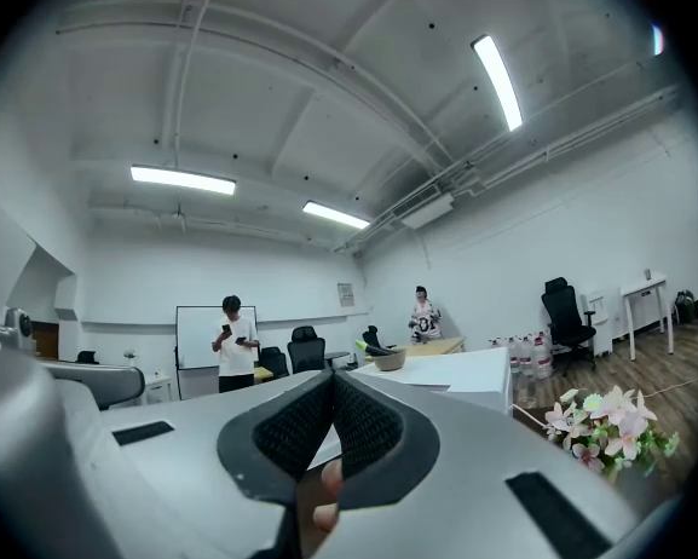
Operator: How far does the camera sit from point (450, 171)?
1. 2.73 m
2. 6.56 m
3. 10.18 m
4. 4.23 m
Robot: 1
Operator: How far does the camera sit from point (480, 324)?
1. 10.92 m
2. 5.53 m
3. 1.42 m
4. 2.80 m
Robot: 4
Operator: How far does the camera sit from point (223, 372)?
1. 2.42 m
2. 1.04 m
3. 3.68 m
4. 1.59 m
Robot: 4
Operator: How far does the camera sit from point (379, 134)?
1. 1.25 m
2. 2.23 m
Robot: 2
Operator: How far does the camera sit from point (321, 234)?
1. 6.57 m
2. 3.91 m
3. 11.06 m
4. 2.32 m
Robot: 2
Operator: How far does the camera sit from point (203, 226)?
1. 1.47 m
2. 4.80 m
3. 2.65 m
Robot: 3
Operator: How far is point (465, 147) from me, looking through this camera?
1. 4.72 m
2. 1.37 m
3. 8.75 m
4. 2.55 m
Robot: 4
Operator: For the log: distance between point (203, 226) and point (223, 372)?
1. 2.54 m
2. 1.37 m
Robot: 1
